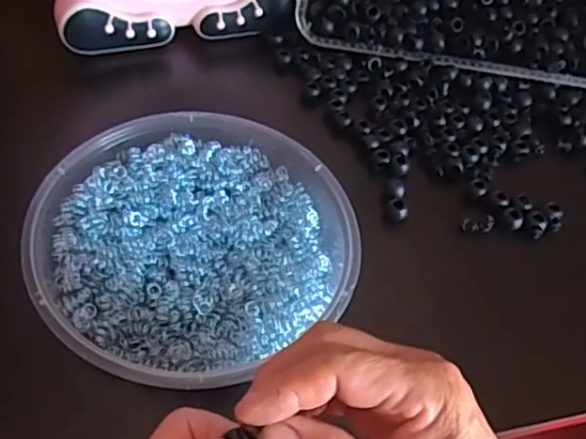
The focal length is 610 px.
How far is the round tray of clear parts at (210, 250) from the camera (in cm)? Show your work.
Edge pixels: (20, 250), (360, 250)
Actual size: about 20.3 cm
Size in pixels = 360 - 20 = 340 px
Distance from the camera = focal length * actual size / size in pixels = 610 * 20.3 / 340 = 36.4 cm
